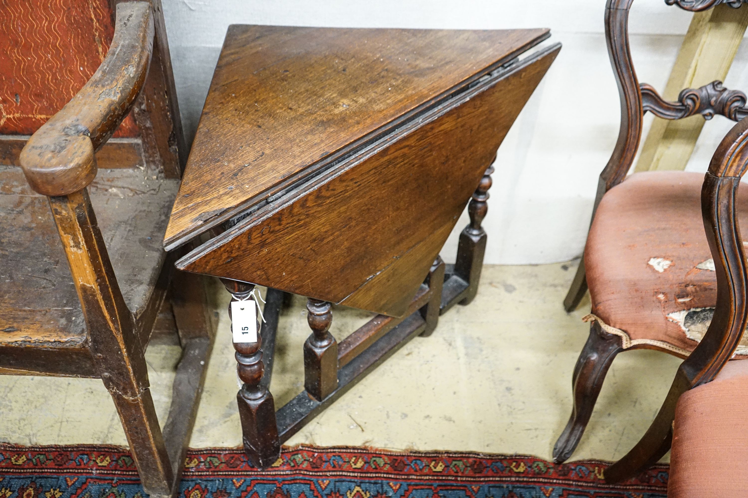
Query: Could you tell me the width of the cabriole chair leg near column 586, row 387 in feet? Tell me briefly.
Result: I'd estimate 0.2 feet.
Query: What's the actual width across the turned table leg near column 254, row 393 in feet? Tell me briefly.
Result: About 0.2 feet across.
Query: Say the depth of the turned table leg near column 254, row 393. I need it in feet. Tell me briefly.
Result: Depth: 5.5 feet.
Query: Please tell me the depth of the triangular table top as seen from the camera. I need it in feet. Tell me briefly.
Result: Looks like 5.0 feet.
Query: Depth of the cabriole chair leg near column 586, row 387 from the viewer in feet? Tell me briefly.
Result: It's 5.6 feet away.
